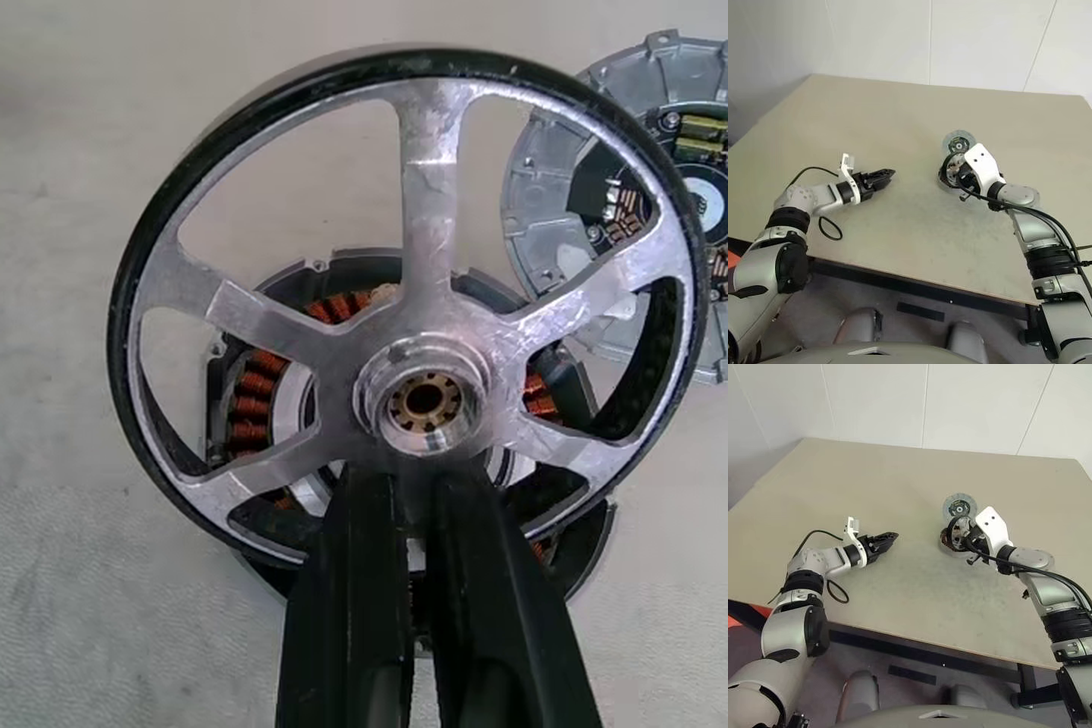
Seen from the camera, the surface at [336, 298] lies at a depth of 14.2 cm.
Looking through the camera, the spoked rotor located at [411, 287] is about 7.7 cm away.
The range from the camera to the surface at [466, 454] is 8.7 cm.
Measured from the camera, the closer of the surface at [485, 73] and the surface at [46, 608] is the surface at [485, 73].
The estimated depth of the surface at [389, 432] from the camera is 8.4 cm.
The range from the camera to the surface at [675, 378] is 8.9 cm.
